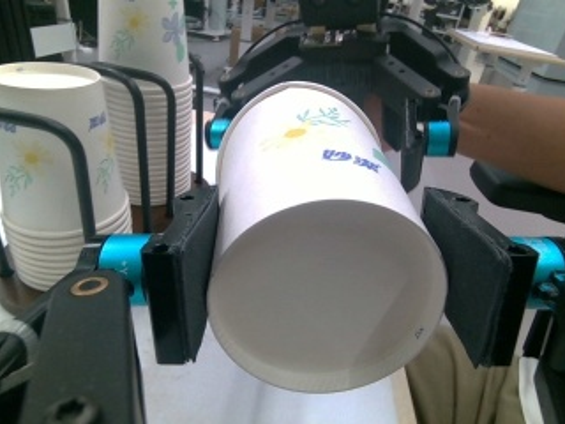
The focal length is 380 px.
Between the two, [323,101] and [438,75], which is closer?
[323,101]

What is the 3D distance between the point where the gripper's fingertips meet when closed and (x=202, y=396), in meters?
0.144

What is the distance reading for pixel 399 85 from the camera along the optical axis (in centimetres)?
18.6

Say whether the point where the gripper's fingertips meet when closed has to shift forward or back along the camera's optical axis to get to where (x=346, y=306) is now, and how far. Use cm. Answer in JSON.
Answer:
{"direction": "back", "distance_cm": 2.8}

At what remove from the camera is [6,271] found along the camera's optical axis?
0.242 meters

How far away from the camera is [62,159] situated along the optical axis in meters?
0.199

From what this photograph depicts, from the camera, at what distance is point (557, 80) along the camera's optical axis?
3.405 metres

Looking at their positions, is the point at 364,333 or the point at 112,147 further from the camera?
the point at 112,147

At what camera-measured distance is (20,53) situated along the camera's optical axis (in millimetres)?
1174

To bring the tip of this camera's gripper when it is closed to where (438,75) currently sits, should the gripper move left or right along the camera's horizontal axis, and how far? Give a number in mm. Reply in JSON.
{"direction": "right", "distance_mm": 68}

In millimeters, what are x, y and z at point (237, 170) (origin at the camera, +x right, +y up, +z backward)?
(-12, 11, -103)

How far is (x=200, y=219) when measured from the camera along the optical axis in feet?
0.282

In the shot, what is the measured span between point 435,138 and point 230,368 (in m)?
0.169

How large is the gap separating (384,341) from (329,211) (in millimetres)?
36

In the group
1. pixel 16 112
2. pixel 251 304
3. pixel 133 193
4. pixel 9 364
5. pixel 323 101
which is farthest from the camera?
pixel 133 193

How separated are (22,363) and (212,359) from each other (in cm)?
17.5

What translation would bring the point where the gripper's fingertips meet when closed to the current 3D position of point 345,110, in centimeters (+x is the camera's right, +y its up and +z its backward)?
(1.0, 4.0, -1.1)

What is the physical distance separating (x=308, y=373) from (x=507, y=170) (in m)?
0.340

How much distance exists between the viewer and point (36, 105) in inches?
7.32

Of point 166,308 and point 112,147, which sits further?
point 112,147

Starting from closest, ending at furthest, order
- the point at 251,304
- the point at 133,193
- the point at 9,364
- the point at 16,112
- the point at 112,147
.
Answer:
the point at 9,364 < the point at 251,304 < the point at 16,112 < the point at 112,147 < the point at 133,193

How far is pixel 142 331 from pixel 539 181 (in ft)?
1.178

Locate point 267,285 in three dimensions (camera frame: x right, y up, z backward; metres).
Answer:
(-0.003, -0.016, -0.082)

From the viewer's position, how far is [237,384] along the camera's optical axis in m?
0.218

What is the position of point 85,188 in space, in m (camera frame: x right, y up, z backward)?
(-0.099, 0.012, -0.194)

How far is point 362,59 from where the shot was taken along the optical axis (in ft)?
0.673

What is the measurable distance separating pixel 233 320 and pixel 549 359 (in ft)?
0.207
